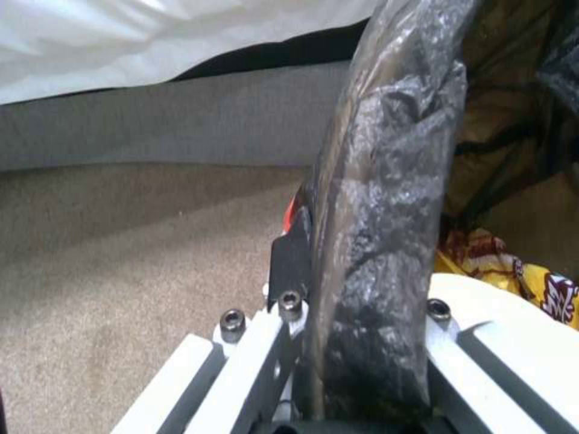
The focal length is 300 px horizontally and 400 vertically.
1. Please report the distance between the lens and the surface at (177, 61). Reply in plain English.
From where the picture was taken, the surface at (177, 61) is about 12.4 in away.
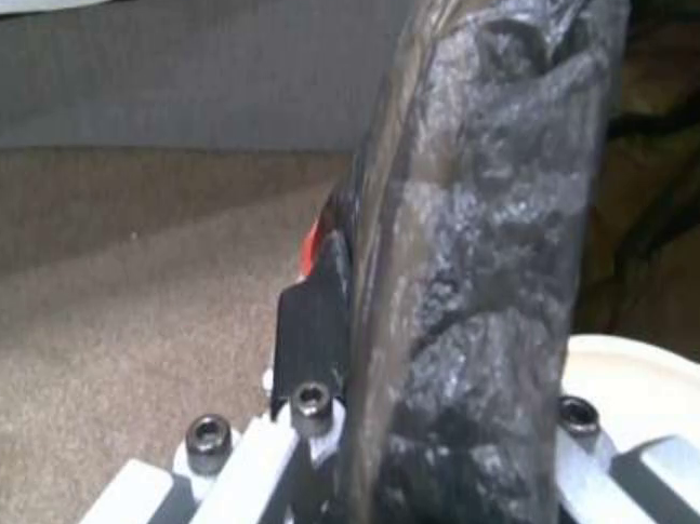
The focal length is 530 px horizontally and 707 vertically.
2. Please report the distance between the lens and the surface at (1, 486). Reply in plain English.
From where the picture was taken, the surface at (1, 486) is about 15.5 in away.
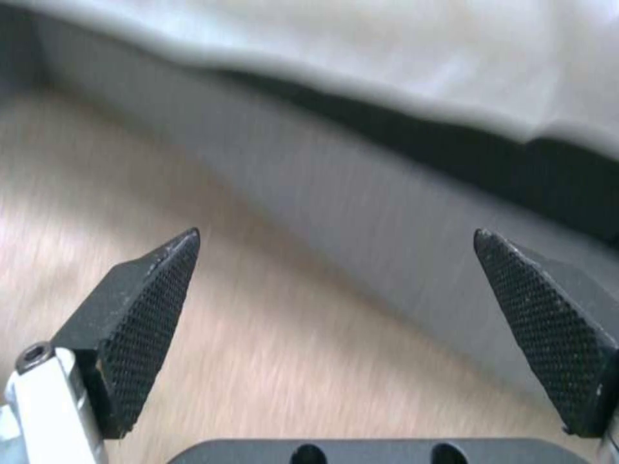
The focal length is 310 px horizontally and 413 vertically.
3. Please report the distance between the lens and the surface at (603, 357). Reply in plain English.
From where the picture was taken, the surface at (603, 357) is about 2.8 in away.
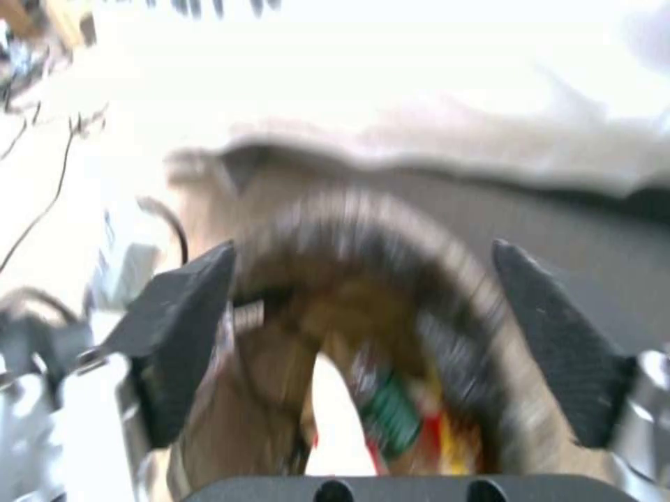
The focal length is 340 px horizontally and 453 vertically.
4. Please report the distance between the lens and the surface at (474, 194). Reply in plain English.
From where the picture was taken, the surface at (474, 194) is about 21.7 in away.
